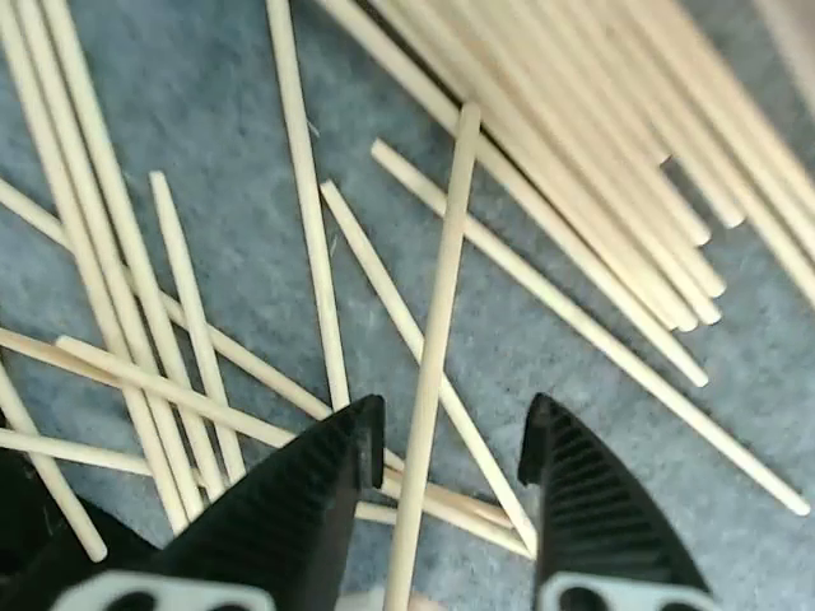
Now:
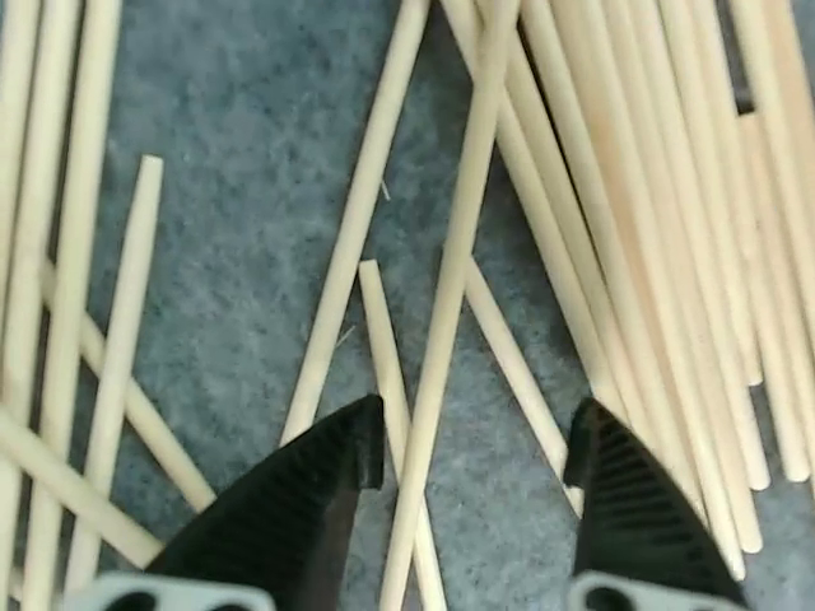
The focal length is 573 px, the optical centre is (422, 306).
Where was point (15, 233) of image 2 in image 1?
[97, 256]
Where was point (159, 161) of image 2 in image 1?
[161, 172]
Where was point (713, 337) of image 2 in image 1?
[608, 139]
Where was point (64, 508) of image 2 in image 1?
[203, 417]
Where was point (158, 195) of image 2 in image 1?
[171, 196]
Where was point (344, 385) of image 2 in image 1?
[347, 281]
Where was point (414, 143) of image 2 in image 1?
[319, 86]
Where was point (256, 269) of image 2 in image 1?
[254, 221]
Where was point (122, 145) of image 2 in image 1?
[133, 172]
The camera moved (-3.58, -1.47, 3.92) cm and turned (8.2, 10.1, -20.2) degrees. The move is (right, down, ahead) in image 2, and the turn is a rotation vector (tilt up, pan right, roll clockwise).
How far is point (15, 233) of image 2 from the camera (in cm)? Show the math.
Same point in image 1: (97, 256)
Lens distortion: small
Corrected for the turn = (97, 256) rotated by (-8.2, -10.1, 20.2) degrees = (-15, 196)
Shift in y = 196 − 233 = -37 px
Pixels from centre = 196 − 306 = -110 px
Depth = (focal length × move down − pixels from centre × move ahead) ÷ shift = (573 × (-1.47) − (-110) × 3.92) ÷ (-37) = (-842.31 − (-431.2)) ÷ (-37) = -411.11 ÷ (-37) = 11.1 cm
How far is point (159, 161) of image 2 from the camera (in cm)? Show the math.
Same point in image 1: (161, 172)
Lens distortion: small
Corrected for the turn = (161, 172) rotated by (-8.2, -10.1, 20.2) degrees = (96, 142)
Shift in x = 96 − 159 = -63 px
Pixels from centre = 96 − 422 = -326 px
Depth = (focal length × move right − pixels from centre × move ahead) ÷ shift = (573 × (-3.58) − (-326) × 3.92) ÷ (-63) = (-2051.34 − (-1277.92)) ÷ (-63) = -773.42 ÷ (-63) = 12.3 cm
